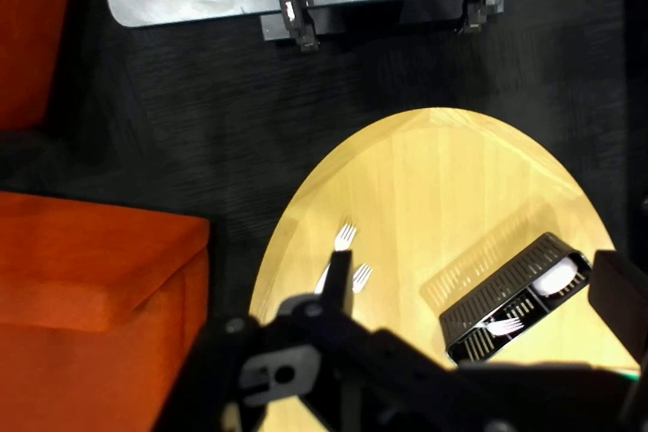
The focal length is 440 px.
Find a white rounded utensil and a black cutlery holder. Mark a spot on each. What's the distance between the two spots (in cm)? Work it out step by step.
White rounded utensil: at (556, 277), depth ≈ 70.4 cm
Black cutlery holder: at (497, 292), depth ≈ 72.2 cm
Gap in the image plane ≈ 9.3 cm
Depth gap = 72.2 - 70.4 = 1.8 cm
Straight-line distance = √(gap in the image plane² + depth gap²) = √(9.3² + 1.8²) = 9.5 cm
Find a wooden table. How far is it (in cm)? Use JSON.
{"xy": [414, 192], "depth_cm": 74.6}
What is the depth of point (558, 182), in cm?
75.9
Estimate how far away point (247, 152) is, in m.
1.248
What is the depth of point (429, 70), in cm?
125.1
